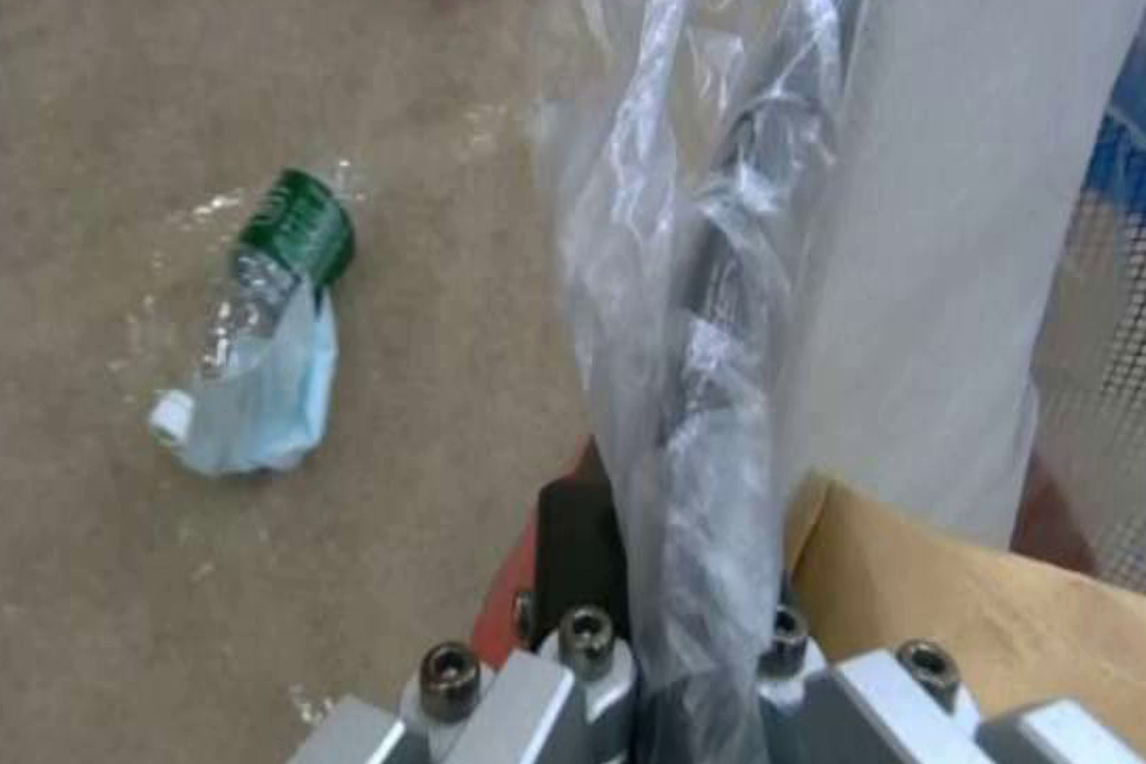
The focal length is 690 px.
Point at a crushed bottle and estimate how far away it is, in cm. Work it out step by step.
Location: (271, 321)
Opposite edges: (216, 304), (335, 363)
Span in the image = √((335 - 216)² + (363 - 304)²) = 133 px
Actual span ≈ 7.6 cm
Distance from the camera = focal length · actual span / span in the image = 690 · 7.6 / 133 = 39.4 cm
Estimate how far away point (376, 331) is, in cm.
48.4
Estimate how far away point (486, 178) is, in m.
0.563
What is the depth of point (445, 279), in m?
0.516
